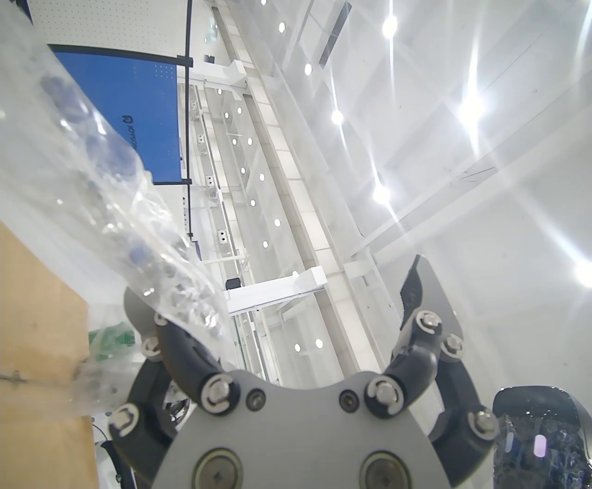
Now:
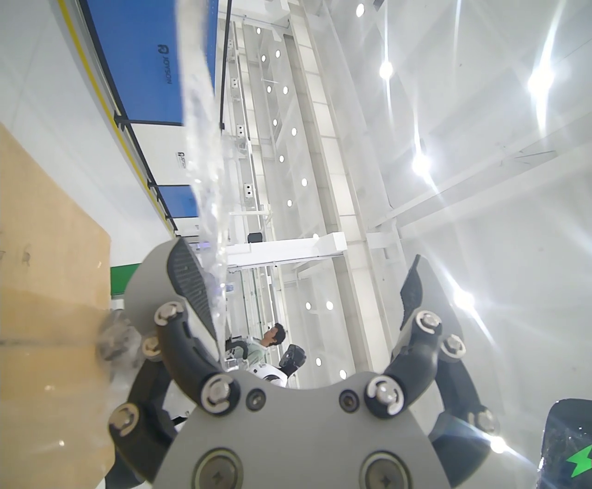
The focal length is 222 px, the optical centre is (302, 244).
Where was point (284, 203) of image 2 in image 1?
[260, 245]
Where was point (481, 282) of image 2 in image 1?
[457, 295]
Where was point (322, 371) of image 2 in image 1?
hidden
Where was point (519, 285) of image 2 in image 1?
[492, 292]
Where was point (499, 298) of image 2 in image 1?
[477, 308]
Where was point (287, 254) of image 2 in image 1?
[268, 295]
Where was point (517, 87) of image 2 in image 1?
[452, 118]
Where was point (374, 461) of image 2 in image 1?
on the gripper
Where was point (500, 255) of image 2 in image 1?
[468, 267]
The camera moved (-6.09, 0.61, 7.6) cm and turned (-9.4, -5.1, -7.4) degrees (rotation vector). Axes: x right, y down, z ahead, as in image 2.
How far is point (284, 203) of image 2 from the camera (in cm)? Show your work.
Same point in image 1: (260, 245)
Lens distortion: small
Without the rotation = (260, 245) rotated by (9.4, 5.1, 7.4) degrees = (282, 204)
Parallax in x = 282 − 284 = -2 px, too small to triangulate
Depth ≈ 759.6 cm
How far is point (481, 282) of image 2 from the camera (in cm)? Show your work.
Same point in image 1: (457, 295)
Lens distortion: too large to triangulate
Depth ≈ 379.4 cm
